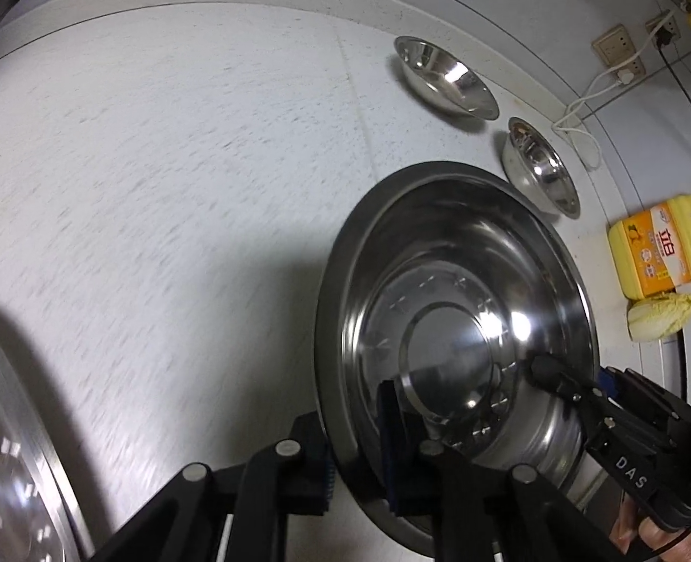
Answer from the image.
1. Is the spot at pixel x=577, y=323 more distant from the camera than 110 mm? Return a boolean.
True
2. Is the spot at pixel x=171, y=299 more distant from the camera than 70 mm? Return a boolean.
True
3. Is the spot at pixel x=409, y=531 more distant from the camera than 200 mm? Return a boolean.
False
